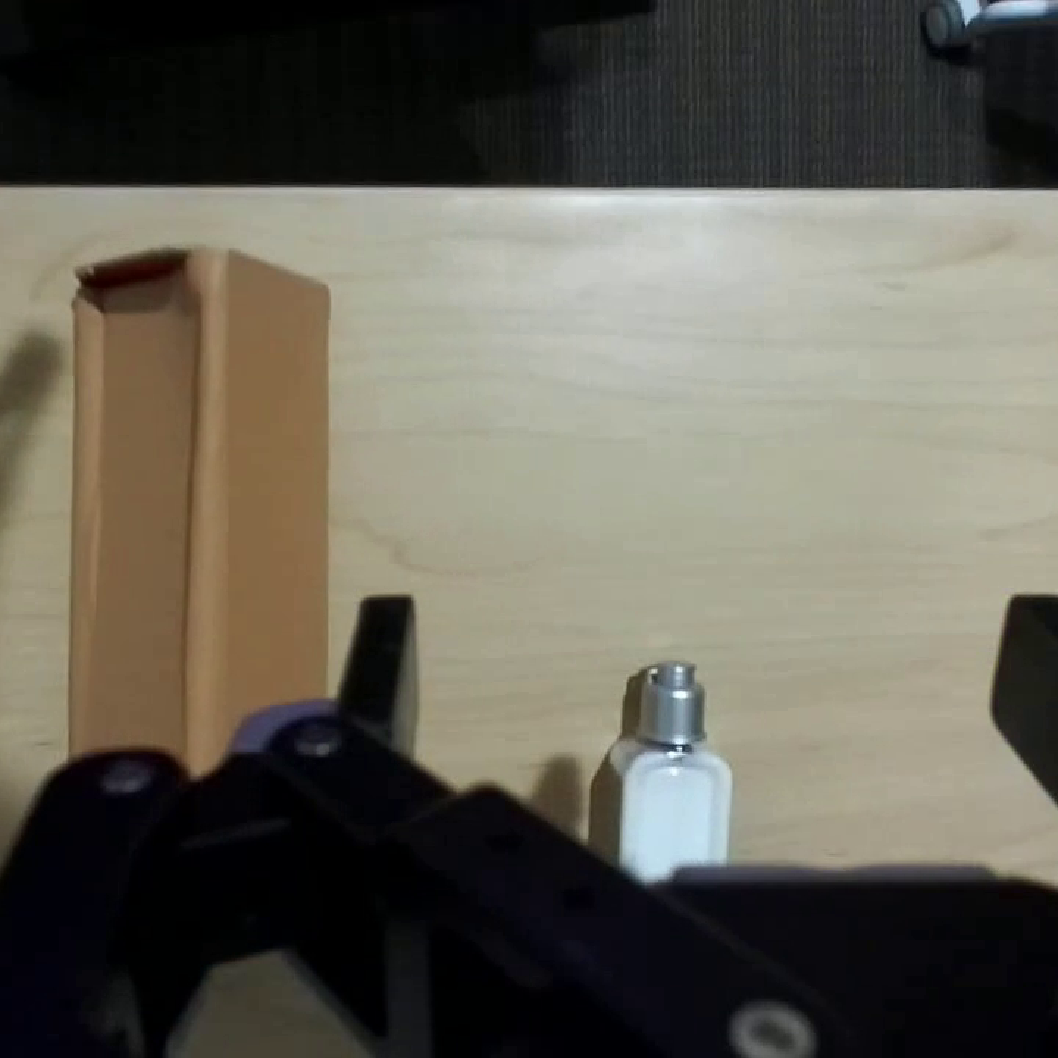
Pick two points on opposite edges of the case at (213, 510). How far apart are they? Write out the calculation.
Physical size ≈ 6.7 cm
Edges: (73, 510), (327, 511)
Size in the image = √((327 − 73)² + (511 − 510)²) = 254 px
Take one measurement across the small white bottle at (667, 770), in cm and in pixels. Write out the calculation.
Physical size ≈ 3.0 cm
Edges: (615, 774), (728, 767)
Size in the image = √((728 − 615)² + (774 − 767)²) = 113 px
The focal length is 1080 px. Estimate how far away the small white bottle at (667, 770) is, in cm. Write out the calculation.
Distance = focal length × physical size / size in the image = 1080 × 3.0 / 113 = 28.7 cm
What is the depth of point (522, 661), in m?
0.311
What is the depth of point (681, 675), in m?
0.293
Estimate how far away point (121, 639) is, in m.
0.265
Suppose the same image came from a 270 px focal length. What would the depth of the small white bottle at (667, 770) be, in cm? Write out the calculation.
Distance = focal length × physical size / size in the image = 270 × 3.0 / 113 = 7.2 cm
